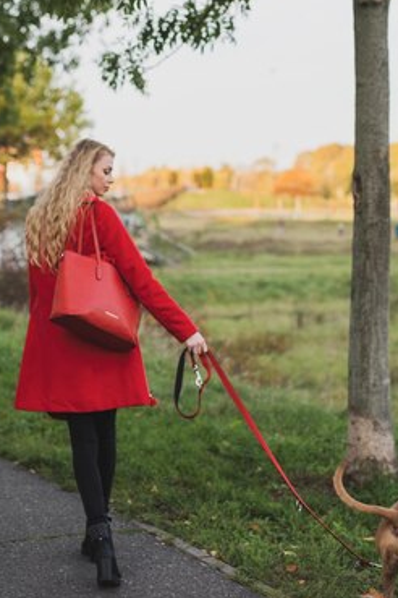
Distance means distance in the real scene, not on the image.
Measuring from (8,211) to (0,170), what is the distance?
24.8m

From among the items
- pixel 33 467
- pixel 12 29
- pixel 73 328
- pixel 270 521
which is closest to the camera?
pixel 73 328

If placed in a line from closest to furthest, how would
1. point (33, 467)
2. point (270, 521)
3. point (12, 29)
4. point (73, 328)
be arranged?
point (73, 328) → point (270, 521) → point (33, 467) → point (12, 29)

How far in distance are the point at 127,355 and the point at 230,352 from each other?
555 inches

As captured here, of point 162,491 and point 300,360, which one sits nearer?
point 162,491

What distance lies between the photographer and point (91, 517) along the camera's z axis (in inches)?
189

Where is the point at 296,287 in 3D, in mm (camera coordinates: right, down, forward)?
(3403, -402, 34491)

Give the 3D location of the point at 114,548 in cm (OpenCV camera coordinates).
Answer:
(-42, 121, 492)

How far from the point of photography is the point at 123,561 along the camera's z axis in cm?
500

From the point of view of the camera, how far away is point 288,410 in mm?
9247

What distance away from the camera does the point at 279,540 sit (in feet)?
17.8

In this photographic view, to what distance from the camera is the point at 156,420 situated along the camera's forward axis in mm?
8443

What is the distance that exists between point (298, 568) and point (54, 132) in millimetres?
46468

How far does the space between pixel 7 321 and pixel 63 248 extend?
10782 mm

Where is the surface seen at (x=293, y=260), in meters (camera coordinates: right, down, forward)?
(4.57, -1.88, 47.79)

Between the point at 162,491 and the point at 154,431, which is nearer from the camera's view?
the point at 162,491

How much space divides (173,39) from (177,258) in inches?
1597

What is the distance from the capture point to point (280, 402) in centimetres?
989

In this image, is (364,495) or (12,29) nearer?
(364,495)

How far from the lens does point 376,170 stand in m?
6.36

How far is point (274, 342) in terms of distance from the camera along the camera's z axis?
804 inches

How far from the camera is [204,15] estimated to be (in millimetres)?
7772

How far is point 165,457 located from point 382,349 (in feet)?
5.75
